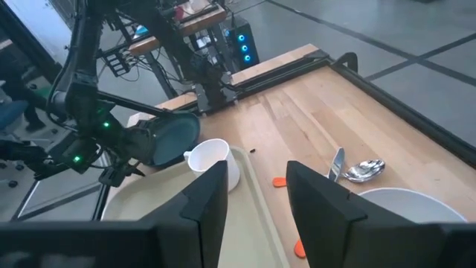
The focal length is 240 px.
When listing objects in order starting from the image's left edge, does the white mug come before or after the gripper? before
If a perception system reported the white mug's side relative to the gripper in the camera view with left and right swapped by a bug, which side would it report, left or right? right
